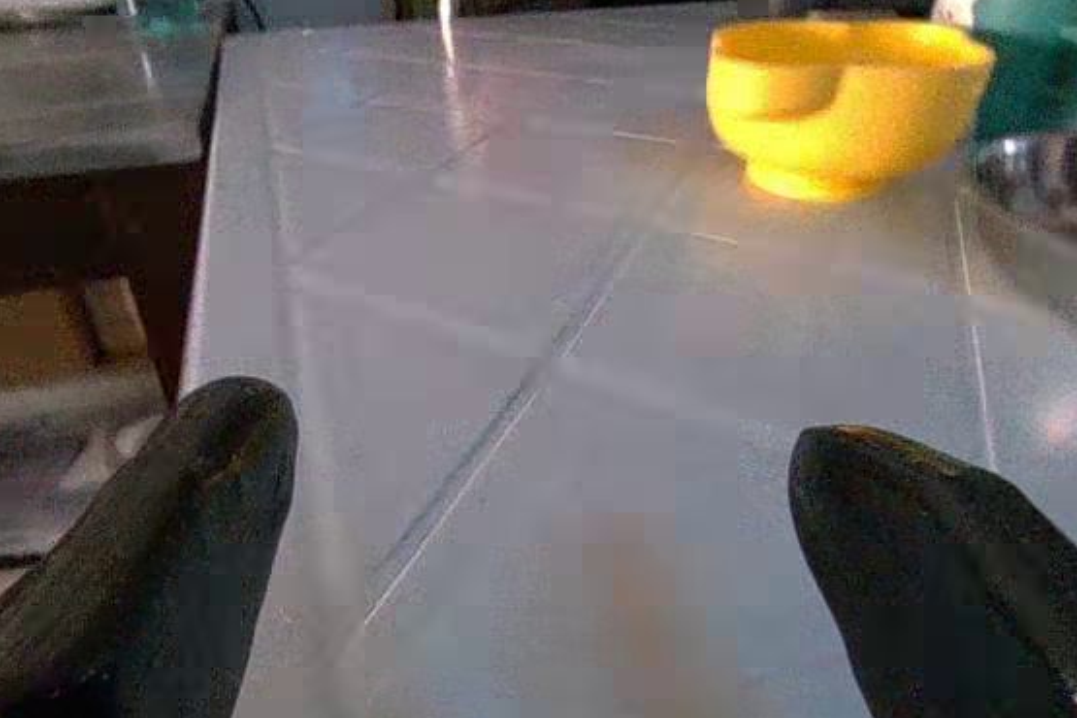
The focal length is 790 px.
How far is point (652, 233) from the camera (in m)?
0.298
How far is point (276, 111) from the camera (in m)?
0.462
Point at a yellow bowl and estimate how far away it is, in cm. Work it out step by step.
Location: (831, 107)
Edges: (708, 109), (972, 113)
Span in the image = √((972 - 708)² + (113 - 109)²) = 264 px
Real span ≈ 9.3 cm
Distance from the camera = focal length × real span / span in the image = 790 × 9.3 / 264 = 27.8 cm
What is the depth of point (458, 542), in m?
0.165
